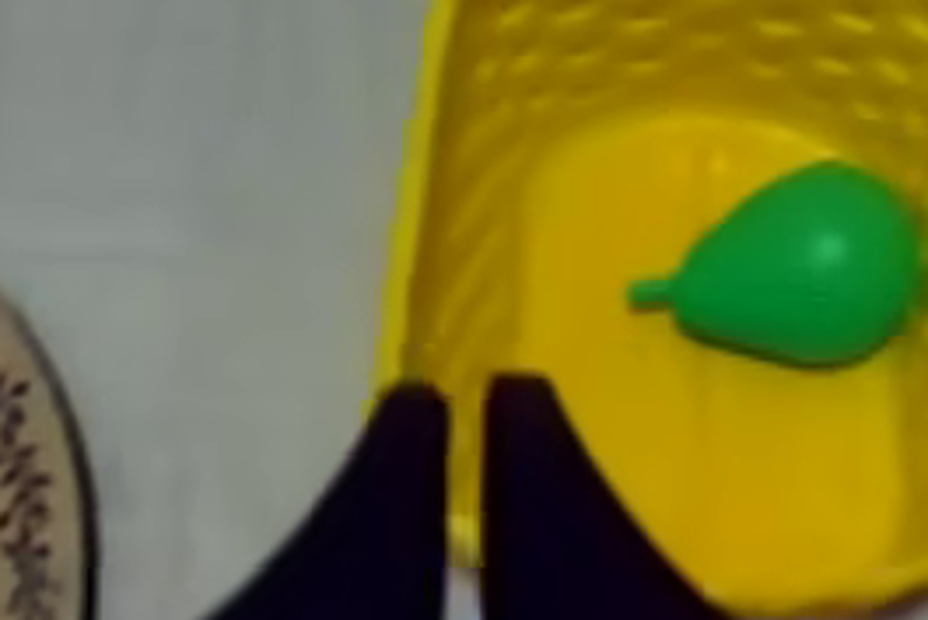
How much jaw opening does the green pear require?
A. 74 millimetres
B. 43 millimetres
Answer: A. 74 millimetres
